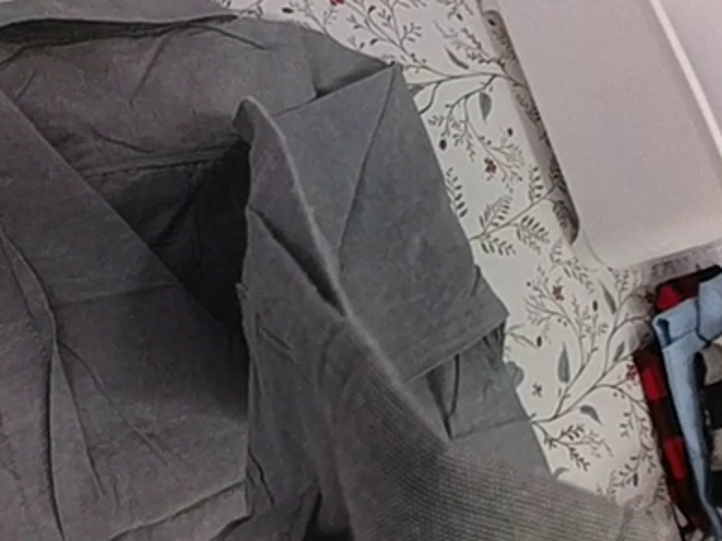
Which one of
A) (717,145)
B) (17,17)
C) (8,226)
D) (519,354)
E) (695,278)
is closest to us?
(8,226)

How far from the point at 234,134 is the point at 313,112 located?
0.065m

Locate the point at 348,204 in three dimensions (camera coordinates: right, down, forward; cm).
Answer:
(-0.8, -4.0, 38.7)

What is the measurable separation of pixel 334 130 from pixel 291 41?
0.221ft

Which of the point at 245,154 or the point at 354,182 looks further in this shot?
the point at 354,182

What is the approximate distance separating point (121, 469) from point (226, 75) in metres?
0.225

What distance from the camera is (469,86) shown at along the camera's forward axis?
50.6 cm

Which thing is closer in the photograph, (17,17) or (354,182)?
(17,17)

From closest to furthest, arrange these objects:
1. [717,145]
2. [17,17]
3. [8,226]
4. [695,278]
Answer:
[8,226] → [17,17] → [717,145] → [695,278]

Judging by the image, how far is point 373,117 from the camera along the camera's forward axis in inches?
16.45

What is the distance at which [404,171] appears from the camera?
0.415 m

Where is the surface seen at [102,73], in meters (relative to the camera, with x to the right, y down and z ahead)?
(-0.144, -0.107, 0.318)

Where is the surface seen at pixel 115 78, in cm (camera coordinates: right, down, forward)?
(-13.7, -10.5, 32.1)

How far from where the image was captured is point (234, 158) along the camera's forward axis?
13.43 inches

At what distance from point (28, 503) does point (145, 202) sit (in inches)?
6.13

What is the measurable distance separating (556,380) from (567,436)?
0.141 feet

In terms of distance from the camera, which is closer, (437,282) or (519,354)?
(437,282)

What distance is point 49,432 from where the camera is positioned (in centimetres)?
25.7

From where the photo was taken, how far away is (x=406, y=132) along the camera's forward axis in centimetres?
43.0

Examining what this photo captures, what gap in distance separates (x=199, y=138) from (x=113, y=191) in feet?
0.190

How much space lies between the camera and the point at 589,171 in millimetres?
476

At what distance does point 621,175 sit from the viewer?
0.448m

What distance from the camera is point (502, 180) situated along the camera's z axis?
1.603 ft
